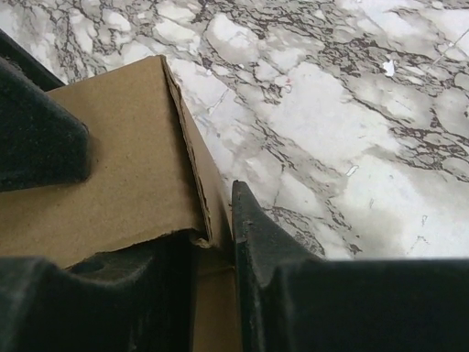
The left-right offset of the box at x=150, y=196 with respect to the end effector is one centimetre left.
